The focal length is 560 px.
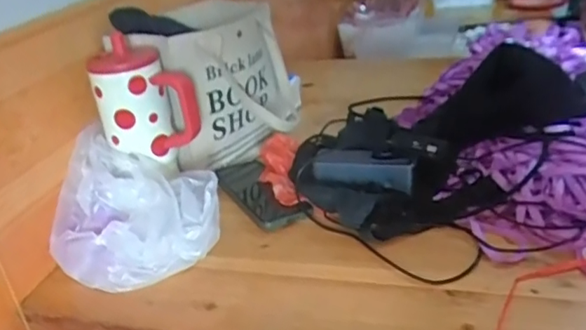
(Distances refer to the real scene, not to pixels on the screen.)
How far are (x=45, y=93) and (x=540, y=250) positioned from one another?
621 mm

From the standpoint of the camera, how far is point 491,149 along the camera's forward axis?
28.53 inches

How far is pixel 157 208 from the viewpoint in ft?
2.082

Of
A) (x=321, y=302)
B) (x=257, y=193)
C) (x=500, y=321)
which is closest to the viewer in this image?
(x=500, y=321)

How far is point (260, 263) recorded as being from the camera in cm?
63.9

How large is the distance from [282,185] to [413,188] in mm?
171

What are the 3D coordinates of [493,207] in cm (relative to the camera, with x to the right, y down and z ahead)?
(23.4, 5.0, 65.3)

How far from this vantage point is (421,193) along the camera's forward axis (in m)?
0.695

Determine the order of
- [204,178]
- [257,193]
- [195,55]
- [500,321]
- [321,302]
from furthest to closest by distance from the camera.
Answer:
[257,193] → [195,55] → [204,178] → [321,302] → [500,321]

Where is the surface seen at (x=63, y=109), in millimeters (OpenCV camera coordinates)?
(-309, -75, 754)

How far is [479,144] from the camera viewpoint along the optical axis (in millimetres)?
757

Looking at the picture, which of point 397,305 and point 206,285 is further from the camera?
point 206,285

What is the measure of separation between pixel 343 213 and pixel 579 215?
0.256 metres

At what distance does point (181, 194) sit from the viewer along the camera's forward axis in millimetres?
659

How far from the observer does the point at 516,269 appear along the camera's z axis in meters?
0.571

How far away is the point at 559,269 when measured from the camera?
56.3 cm

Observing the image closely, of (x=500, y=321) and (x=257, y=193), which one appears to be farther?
(x=257, y=193)

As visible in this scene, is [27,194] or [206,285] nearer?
[206,285]

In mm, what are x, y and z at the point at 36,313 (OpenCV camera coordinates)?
(-280, 162, 613)

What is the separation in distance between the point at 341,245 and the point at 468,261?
5.53 inches

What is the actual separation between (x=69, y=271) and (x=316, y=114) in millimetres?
570

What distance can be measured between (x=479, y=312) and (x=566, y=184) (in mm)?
206

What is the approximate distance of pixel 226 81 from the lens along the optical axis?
0.765 m
